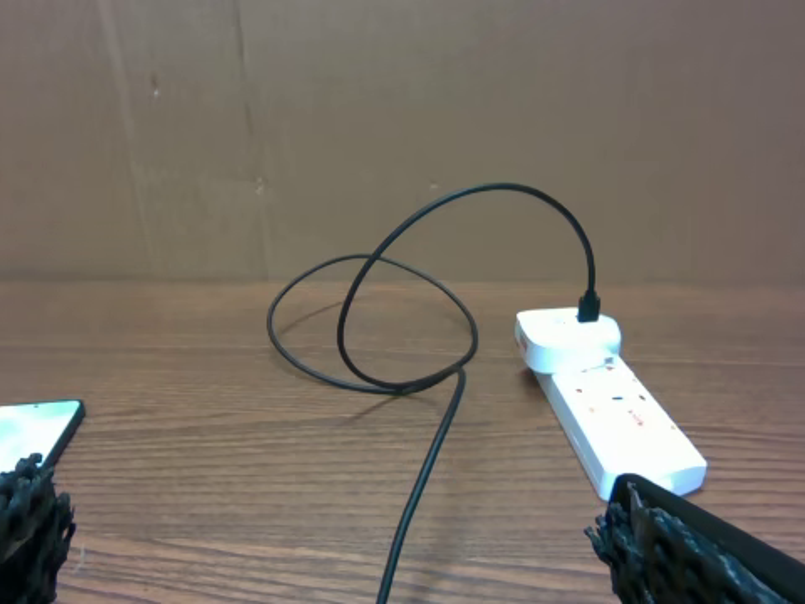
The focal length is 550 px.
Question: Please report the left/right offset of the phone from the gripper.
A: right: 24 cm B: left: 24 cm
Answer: B

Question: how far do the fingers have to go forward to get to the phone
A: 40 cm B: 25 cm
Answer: B

